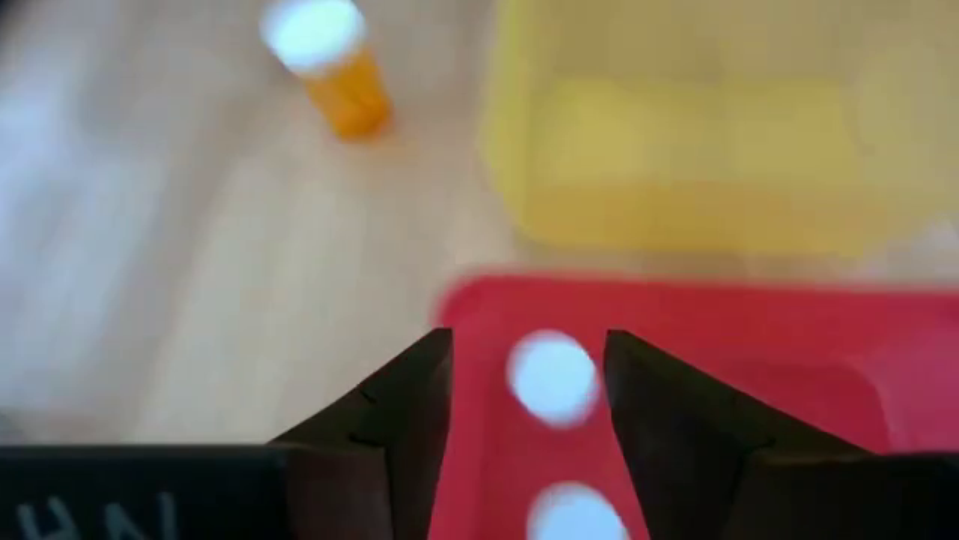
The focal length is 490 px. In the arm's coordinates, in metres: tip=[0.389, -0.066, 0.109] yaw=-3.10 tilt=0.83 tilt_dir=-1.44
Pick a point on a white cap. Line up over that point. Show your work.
White cap: pixel (310, 29)
Going straight down, the gripper lands at: (532, 408)
Gap right in the picture ≈ -0.099 m
Gap up in the picture ≈ 0.185 m
Picture right, in the arm's axes = (cos(yaw), sin(yaw)) = (cos(-3.10), sin(-3.10)) = (-0.999, -0.042)
Picture up, in the arm's axes = (-sin(yaw), cos(yaw)) = (0.042, -0.999)
Move = gap right × picture right + gap up × picture up = -0.099 × (-0.999, -0.042) + 0.185 × (0.042, -0.999) = (0.107, -0.181) m
New position = tip + move = (0.389, -0.066) + (0.107, -0.181) = (0.496, -0.247) m
Length of the move = √(0.107² + (-0.181)²) = 0.210 m
Lined up already (within 0.02 m)? 0.210 ≥ 0.02, so no
